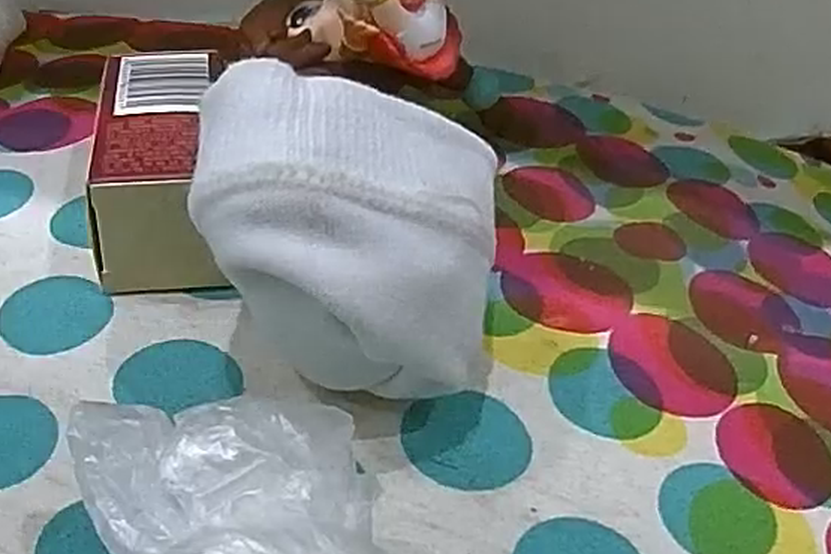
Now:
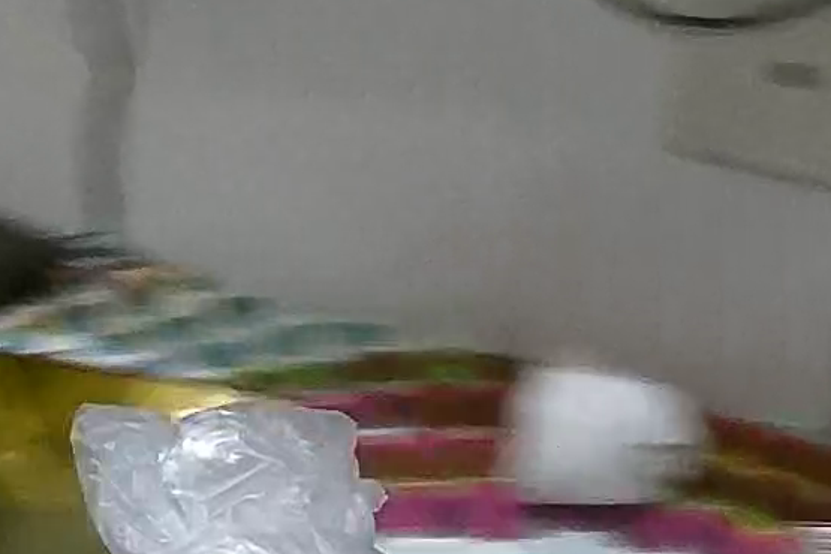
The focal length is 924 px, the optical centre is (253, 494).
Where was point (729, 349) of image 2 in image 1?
out of view
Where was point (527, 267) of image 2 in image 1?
out of view
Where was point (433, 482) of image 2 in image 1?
out of view
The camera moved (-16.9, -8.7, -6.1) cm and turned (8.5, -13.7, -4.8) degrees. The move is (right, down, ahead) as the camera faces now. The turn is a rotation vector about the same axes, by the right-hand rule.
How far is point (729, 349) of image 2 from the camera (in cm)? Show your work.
In image 1: out of view, so can't triangulate
Depth by eye ≈ 35.9 cm
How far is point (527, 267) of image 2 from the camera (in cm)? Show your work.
In image 1: out of view, so can't triangulate
Depth by eye ≈ 39.0 cm
